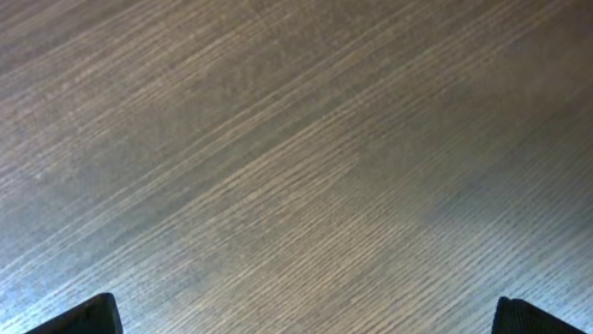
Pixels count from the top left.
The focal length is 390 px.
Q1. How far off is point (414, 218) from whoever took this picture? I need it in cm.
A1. 22.7 cm

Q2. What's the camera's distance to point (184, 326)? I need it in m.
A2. 0.221 m

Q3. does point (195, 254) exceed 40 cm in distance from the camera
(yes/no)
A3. No

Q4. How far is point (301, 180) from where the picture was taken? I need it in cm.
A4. 23.1 cm

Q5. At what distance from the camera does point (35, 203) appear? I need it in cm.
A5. 23.0 cm

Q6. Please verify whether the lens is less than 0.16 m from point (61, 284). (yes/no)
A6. No

